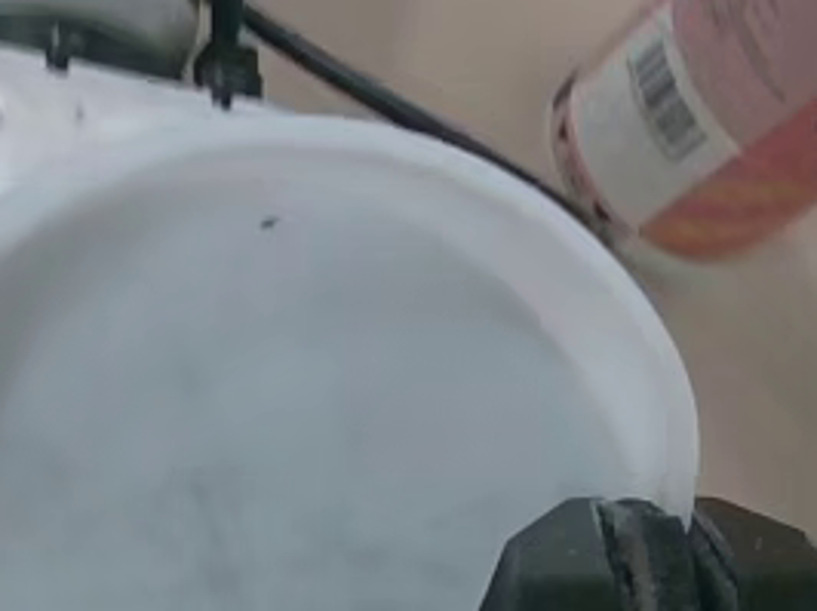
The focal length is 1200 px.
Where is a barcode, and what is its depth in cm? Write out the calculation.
Position in the image: (658, 96)
Edge pixels: (641, 51), (687, 154)
Span in pixels = √((687 - 641)² + (154 - 51)²) = 113 px
Physical span ≈ 2.7 cm
Depth = focal length × physical span / span in pixels = 1200 × 2.7 / 113 = 28.7 cm
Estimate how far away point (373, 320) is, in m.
0.107
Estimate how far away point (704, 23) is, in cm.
25.8
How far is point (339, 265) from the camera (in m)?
0.104
